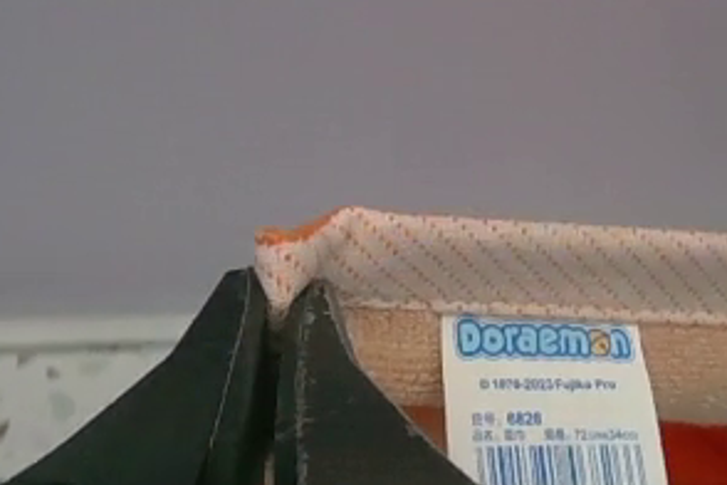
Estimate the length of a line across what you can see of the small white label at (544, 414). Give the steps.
Real size ≈ 3.3 cm
Opposite edges: (446, 414), (654, 414)
Size in pixels = 654 - 446 = 208 px
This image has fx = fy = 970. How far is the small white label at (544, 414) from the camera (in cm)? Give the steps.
Depth = focal length × real size / size in pixels = 970 × 3.3 / 208 = 15.4 cm
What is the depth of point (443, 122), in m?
0.550
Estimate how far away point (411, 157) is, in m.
0.571
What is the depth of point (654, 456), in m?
0.149
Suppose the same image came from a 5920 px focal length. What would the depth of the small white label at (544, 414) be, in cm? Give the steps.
Depth = focal length × real size / size in pixels = 5920 × 3.3 / 208 = 93.9 cm
